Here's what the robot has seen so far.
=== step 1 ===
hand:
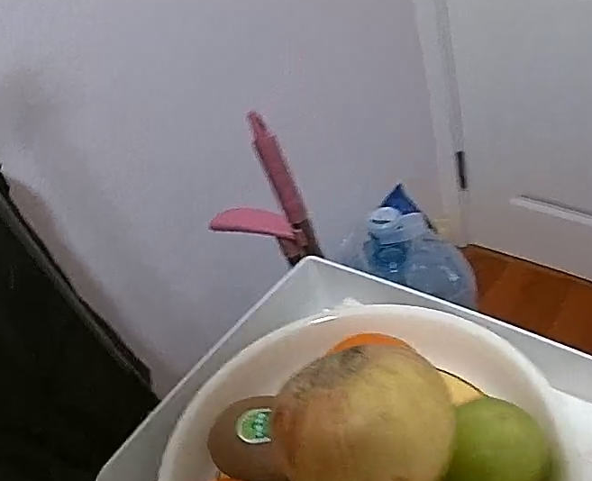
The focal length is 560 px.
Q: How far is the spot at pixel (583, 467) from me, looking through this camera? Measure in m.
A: roughly 0.224 m
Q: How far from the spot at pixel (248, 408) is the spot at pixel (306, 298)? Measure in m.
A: roughly 0.101 m
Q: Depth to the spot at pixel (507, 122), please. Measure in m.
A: roughly 1.158 m
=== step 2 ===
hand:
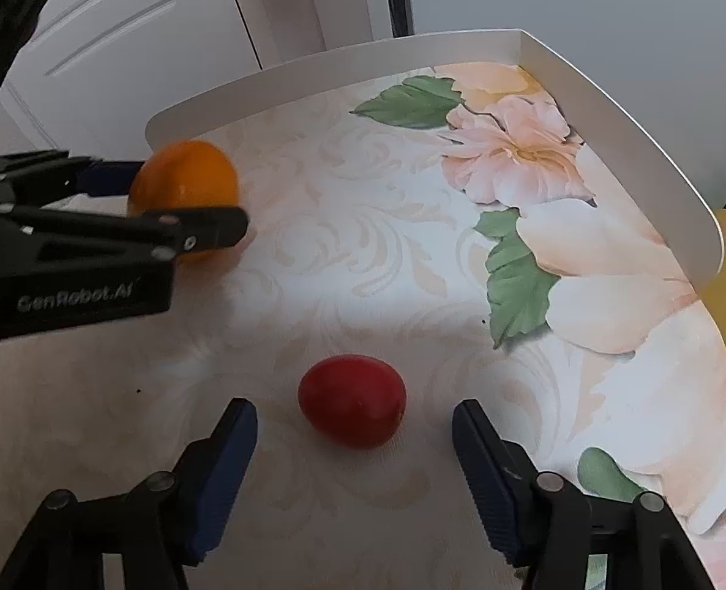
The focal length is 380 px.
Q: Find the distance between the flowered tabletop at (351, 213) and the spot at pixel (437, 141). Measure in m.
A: roughly 0.069 m
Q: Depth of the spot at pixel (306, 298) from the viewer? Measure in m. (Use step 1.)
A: roughly 0.346 m
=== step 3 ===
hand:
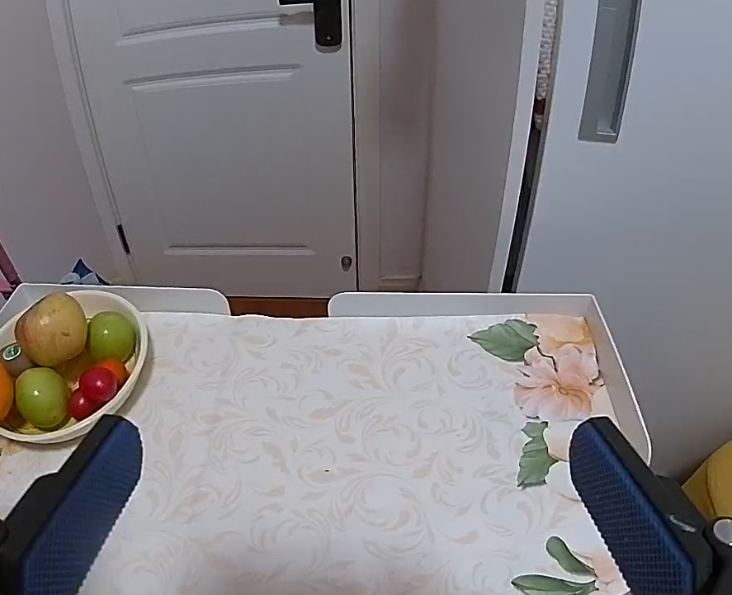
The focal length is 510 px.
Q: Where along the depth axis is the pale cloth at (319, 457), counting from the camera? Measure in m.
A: roughly 0.395 m
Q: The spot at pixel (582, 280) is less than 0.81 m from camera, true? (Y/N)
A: Y
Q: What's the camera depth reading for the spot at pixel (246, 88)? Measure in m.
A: roughly 1.188 m
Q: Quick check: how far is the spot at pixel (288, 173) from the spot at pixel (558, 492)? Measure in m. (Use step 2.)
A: roughly 0.191 m
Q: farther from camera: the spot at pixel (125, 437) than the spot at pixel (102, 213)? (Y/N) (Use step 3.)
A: N
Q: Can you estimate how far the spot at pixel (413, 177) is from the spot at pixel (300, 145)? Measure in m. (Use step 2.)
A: roughly 0.073 m
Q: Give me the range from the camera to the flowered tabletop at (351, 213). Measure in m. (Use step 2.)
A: roughly 0.175 m
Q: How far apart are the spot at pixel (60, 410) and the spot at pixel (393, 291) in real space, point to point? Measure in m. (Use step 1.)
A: roughly 0.401 m
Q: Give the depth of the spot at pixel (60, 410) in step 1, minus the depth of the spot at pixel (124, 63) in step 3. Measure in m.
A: -0.598 m
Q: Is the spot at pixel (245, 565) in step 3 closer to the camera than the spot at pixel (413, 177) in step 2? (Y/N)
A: N
